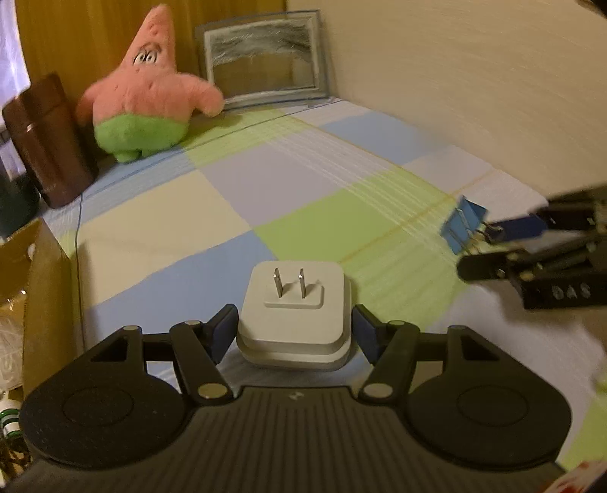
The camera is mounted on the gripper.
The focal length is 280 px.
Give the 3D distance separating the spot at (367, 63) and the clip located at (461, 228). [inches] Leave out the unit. 13.1
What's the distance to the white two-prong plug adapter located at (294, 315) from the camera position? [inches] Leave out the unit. 5.3
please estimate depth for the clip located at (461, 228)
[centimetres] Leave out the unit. 18.1
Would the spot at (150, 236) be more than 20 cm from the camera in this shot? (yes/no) Yes
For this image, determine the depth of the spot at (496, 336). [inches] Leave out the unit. 5.7
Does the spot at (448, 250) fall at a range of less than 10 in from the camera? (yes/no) Yes
